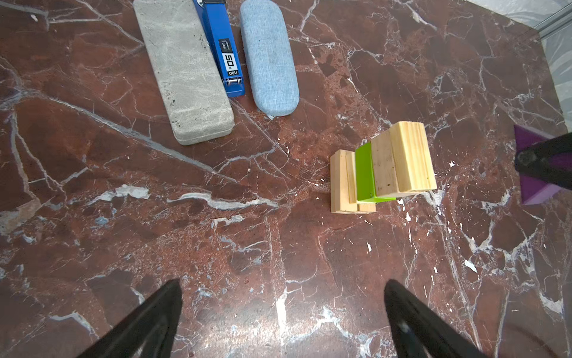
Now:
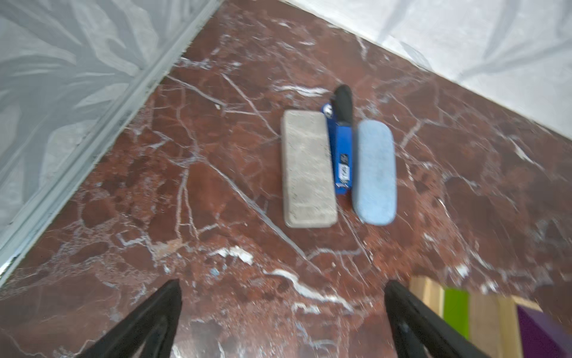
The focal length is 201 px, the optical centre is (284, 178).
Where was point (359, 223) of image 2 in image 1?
[268, 121]
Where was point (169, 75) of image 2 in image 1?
out of view
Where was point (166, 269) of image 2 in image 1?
[28, 239]
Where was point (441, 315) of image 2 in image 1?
[355, 175]
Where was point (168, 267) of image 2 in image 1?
[30, 236]
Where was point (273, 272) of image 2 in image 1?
[180, 198]
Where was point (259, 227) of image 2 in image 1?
[147, 155]
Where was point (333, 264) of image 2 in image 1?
[248, 169]
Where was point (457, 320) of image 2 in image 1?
[365, 170]
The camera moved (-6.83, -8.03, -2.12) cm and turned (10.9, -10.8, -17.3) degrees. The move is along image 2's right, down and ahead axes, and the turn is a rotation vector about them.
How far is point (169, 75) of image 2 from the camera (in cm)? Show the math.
In image 1: out of view, so can't triangulate
Depth by eye: about 32.7 cm
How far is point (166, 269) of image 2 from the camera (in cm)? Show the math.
In image 1: (28, 239)
Lens distortion: small
With the camera's turn undone = (28, 239) rotated by (-10.9, 10.8, 17.3) degrees = (92, 203)
Shift in x = 92 - 166 = -74 px
Pixels from centre = 92 - 284 = -192 px
Depth = (focal length * move right - pixels from centre * move ahead) / shift = (201 * (-6.83) - (-192) * (-2.12)) / (-74) = (-1372.83 - 407.04) / (-74) = -1779.87 / (-74) = 24.1 cm
